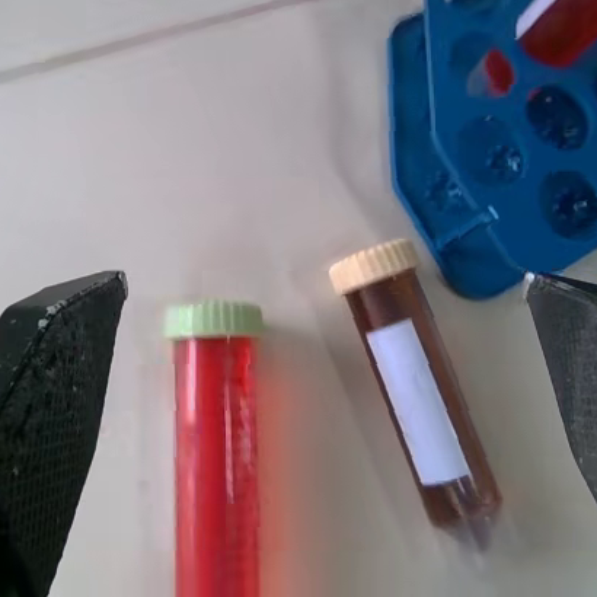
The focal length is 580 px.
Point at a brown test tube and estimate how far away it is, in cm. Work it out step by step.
Pixel: (377, 280)
Endpoints: (368, 250), (462, 523)
Size in the image = sqrt((462 - 368)^2 + (523 - 250)^2) = 289 px
True size ≈ 10.0 cm
Depth = focal length * true size / size in the image = 580 * 10.0 / 289 = 20.1 cm
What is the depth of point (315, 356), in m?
0.230
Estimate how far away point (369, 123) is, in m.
0.265
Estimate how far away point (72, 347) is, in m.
0.078
